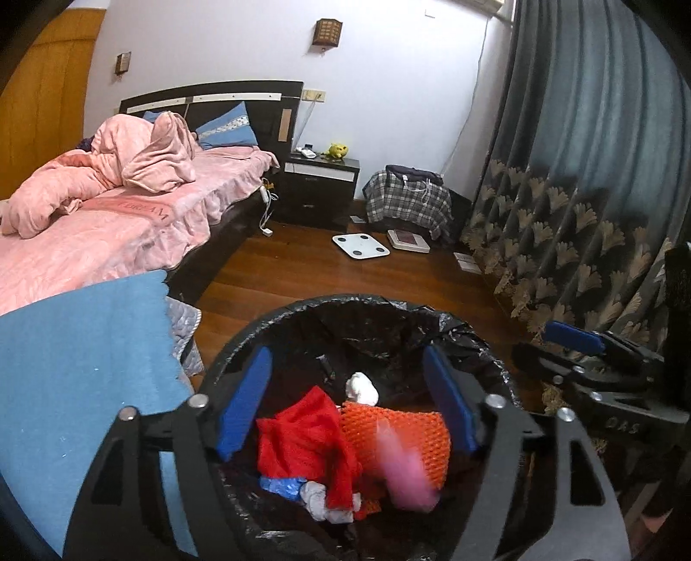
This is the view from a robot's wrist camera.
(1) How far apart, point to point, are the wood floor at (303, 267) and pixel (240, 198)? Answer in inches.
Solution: Straight line: 19.9 in.
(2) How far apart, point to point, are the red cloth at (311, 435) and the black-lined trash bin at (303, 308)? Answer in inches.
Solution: Straight line: 6.0 in.
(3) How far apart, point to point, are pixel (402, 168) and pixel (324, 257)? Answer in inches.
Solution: Straight line: 35.8 in.
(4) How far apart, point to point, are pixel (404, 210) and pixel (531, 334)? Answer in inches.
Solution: Straight line: 46.6 in.
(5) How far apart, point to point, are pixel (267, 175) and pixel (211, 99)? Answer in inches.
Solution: Straight line: 36.6 in.
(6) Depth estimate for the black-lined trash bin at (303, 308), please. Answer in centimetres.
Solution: It's roughly 32.5 cm from the lens.
